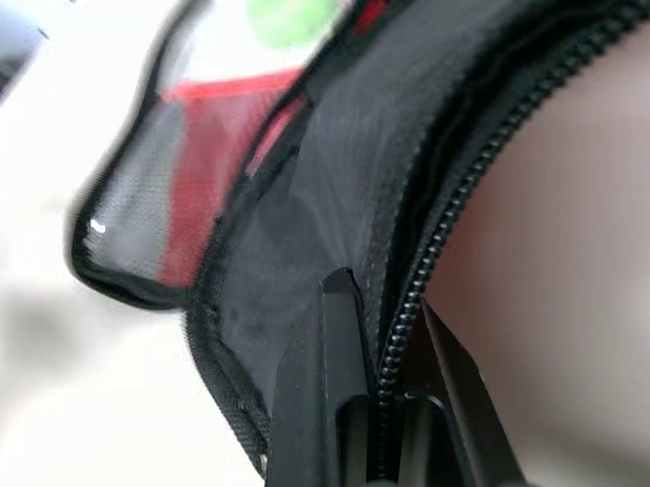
- depth of point 334,364: 6 centimetres
- zipper teeth in view: yes
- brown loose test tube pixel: can't see any brown loose test tube
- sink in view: no
